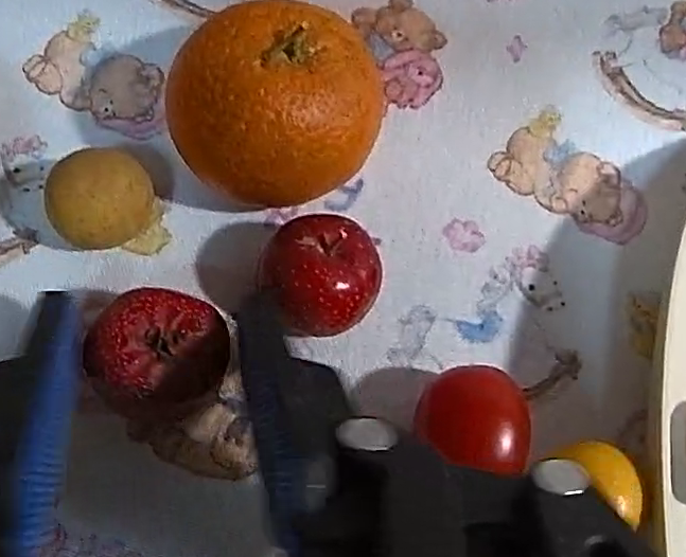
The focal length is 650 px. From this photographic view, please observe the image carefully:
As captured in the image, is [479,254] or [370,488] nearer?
[370,488]

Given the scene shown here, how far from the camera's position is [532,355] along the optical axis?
151 millimetres

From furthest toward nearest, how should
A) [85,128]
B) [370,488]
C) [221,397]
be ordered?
[85,128], [221,397], [370,488]

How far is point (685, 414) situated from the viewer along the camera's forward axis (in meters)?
0.138

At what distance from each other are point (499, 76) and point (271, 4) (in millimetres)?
68

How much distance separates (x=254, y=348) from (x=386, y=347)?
0.147 ft

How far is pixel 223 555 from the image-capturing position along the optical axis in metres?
0.121

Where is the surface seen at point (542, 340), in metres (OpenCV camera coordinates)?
(0.049, 0.016, 0.153)

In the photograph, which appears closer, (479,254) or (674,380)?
(674,380)

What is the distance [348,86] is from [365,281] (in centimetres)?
4.1

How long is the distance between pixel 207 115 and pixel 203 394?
0.186 ft

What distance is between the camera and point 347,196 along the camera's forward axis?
161 mm

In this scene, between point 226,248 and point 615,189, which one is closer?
point 226,248

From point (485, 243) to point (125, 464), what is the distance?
98 mm

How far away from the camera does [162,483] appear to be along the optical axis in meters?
0.125

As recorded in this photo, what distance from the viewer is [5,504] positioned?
0.070m

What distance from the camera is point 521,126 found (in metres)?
0.174

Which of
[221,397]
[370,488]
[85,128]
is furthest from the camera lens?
[85,128]

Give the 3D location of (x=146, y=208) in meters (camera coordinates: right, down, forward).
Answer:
(-0.043, -0.015, 0.138)

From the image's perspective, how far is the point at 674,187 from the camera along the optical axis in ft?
0.573

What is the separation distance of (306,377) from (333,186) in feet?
0.186

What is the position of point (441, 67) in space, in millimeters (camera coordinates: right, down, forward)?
(28, -55, 167)

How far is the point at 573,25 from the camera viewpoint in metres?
0.154
